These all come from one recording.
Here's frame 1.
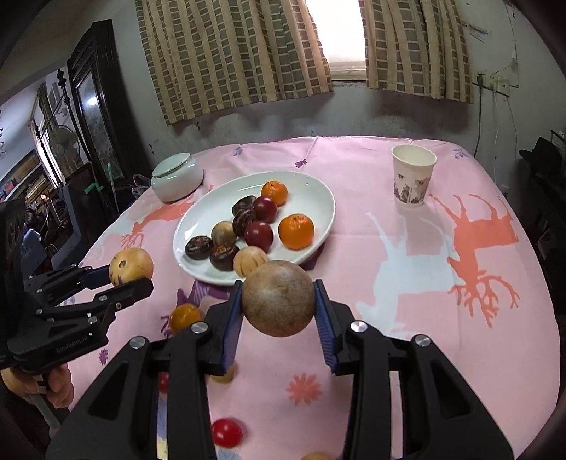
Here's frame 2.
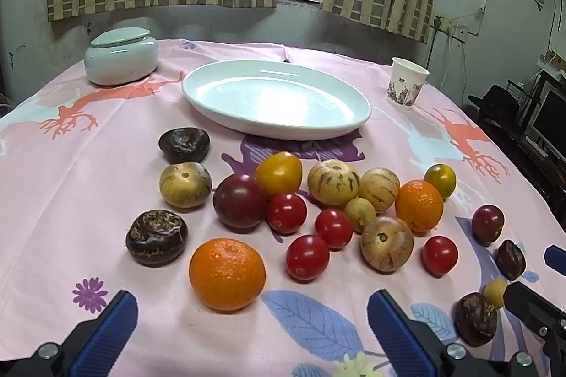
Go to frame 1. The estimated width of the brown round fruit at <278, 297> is 37 mm.
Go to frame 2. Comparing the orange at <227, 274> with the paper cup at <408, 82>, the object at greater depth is the paper cup.
